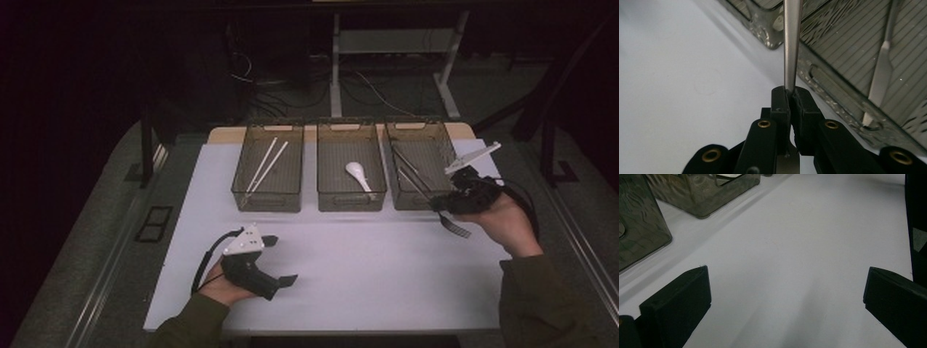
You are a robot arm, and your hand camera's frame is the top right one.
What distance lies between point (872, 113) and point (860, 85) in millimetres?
84

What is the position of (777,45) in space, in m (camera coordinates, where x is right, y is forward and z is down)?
(0.006, 0.220, -0.057)

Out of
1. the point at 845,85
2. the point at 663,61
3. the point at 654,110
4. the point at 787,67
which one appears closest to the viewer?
the point at 787,67

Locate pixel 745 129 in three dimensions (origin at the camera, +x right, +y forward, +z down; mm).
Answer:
(-33, 192, 52)

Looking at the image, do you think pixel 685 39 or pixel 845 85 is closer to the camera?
pixel 845 85

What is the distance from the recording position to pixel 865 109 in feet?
0.443

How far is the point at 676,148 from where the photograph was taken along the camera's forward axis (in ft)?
0.622

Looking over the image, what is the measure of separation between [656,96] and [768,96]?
15.3 cm

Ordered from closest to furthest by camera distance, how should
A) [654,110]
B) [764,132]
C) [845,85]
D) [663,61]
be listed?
1. [764,132]
2. [845,85]
3. [654,110]
4. [663,61]

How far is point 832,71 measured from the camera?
134 millimetres

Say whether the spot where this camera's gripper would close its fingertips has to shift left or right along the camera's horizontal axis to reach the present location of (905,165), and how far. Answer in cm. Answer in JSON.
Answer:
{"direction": "right", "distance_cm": 3.5}

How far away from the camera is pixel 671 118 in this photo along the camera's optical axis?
202 mm

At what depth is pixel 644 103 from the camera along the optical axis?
0.211m

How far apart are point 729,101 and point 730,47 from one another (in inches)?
3.16

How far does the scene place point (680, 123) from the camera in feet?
0.654

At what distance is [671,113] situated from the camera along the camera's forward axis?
20.4 centimetres

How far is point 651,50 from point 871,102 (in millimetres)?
292

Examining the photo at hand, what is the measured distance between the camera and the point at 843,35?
226mm

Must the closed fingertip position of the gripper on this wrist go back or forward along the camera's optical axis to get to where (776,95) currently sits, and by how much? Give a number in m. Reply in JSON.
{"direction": "back", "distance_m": 0.025}

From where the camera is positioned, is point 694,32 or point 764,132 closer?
point 764,132

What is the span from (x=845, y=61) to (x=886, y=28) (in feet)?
0.270

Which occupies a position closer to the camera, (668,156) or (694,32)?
(668,156)

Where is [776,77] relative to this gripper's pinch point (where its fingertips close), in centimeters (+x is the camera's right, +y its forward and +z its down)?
(-0.4, 9.9, -2.0)

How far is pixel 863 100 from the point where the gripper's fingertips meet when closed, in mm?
66

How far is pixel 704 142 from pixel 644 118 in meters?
0.091

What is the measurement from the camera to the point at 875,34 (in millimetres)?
225

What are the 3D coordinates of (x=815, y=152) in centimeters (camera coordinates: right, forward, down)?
(2.0, 7.5, 3.1)
